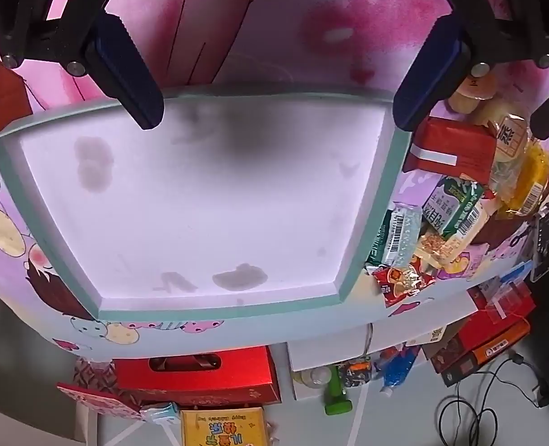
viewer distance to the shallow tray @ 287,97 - 16.8 centimeters.
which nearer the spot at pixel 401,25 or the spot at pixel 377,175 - The spot at pixel 401,25.
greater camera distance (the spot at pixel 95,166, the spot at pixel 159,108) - The spot at pixel 95,166.
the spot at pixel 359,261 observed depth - 26.4 centimeters.
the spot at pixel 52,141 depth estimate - 15.0 centimeters.
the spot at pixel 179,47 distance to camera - 13.4 centimeters.
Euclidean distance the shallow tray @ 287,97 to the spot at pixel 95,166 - 14.7 centimeters.
